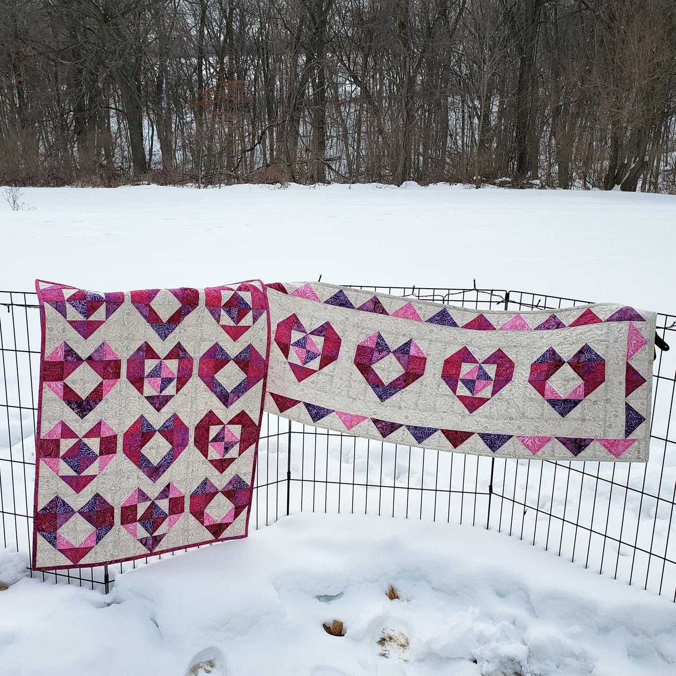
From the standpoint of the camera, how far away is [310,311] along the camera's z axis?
275cm

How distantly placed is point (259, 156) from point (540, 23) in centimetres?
885

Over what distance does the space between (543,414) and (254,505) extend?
1545 mm

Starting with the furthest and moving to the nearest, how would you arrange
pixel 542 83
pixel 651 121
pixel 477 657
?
pixel 542 83 → pixel 651 121 → pixel 477 657

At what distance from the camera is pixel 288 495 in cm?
307

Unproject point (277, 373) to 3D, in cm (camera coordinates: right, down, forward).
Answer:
(-27, 16, 283)

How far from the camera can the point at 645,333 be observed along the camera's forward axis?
2557mm

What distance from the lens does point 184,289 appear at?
2.55 metres

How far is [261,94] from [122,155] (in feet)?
16.1

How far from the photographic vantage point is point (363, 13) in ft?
57.0

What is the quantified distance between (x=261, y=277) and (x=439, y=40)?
1384 centimetres

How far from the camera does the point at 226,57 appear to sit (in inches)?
800

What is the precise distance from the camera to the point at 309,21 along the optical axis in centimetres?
1714

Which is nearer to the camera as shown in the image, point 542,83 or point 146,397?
point 146,397

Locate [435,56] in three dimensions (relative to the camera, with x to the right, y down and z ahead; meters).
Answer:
(2.69, -7.75, 17.45)

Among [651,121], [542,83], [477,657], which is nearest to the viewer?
[477,657]

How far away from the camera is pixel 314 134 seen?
714 inches

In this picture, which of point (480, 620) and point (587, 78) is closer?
point (480, 620)

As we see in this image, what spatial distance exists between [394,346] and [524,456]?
73cm

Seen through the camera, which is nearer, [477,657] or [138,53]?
[477,657]

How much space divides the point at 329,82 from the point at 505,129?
5.14 meters

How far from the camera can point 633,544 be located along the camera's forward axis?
2.99 meters

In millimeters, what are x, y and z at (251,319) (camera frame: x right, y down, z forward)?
(-363, -77, 2658)
